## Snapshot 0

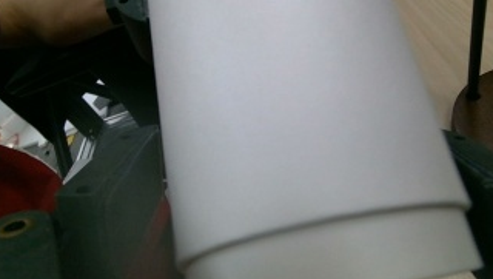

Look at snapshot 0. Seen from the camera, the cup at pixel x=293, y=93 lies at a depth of 67 millimeters.
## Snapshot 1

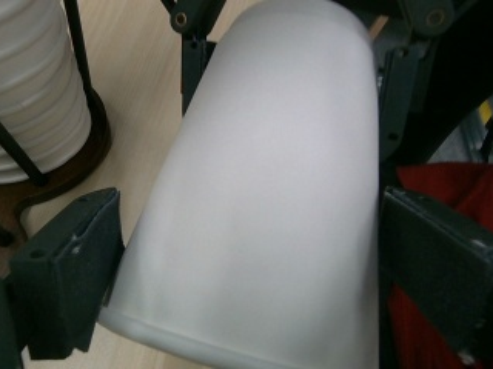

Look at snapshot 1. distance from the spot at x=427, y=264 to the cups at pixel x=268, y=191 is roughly 39 millimeters
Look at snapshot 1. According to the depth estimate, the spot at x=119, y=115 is 233 millimeters from the camera.
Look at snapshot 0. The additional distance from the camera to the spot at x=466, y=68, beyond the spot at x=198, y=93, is 181 millimeters.
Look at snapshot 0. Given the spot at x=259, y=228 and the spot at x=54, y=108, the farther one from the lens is the spot at x=54, y=108.
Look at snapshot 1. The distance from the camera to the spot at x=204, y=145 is 85 millimeters.
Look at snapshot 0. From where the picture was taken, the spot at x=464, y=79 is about 250 millimeters away.
